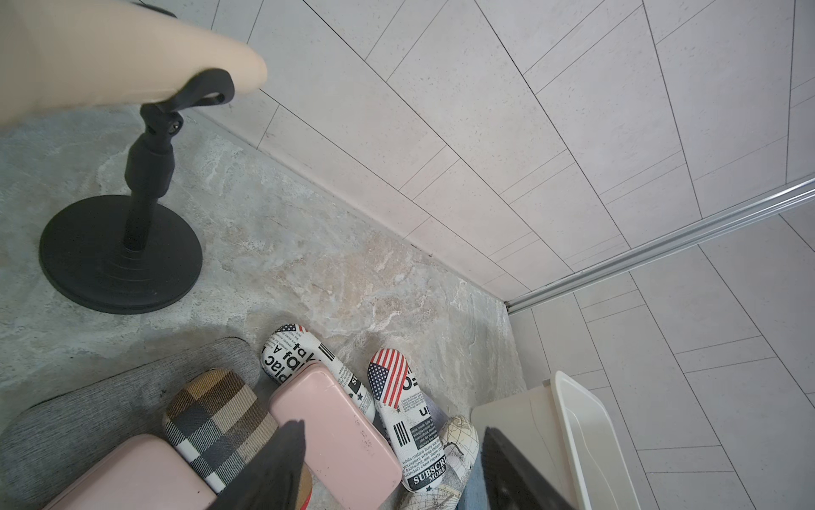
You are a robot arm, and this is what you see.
Prompt: Is the gripper to the left of the black stand located at [120, 250] in the image?
Response: no

Prompt: State the lateral offset of the plaid case located at [219, 423] with respect to the gripper tips. Answer in centimetres. Reply in plain English.
Response: Roughly 13.8 cm to the left for the plaid case located at [219, 423].

Prompt: Could you estimate how far the pink case located at [352, 461] is from the fingertips of the gripper (centimetres)? Tell me briefly.
Response: Close to 25.2 cm.

Prompt: Distance the end effector must still advance to draw level with the black stand located at [120, 250] (centimetres)? Tell me briefly.
Response: Still 17.3 cm.

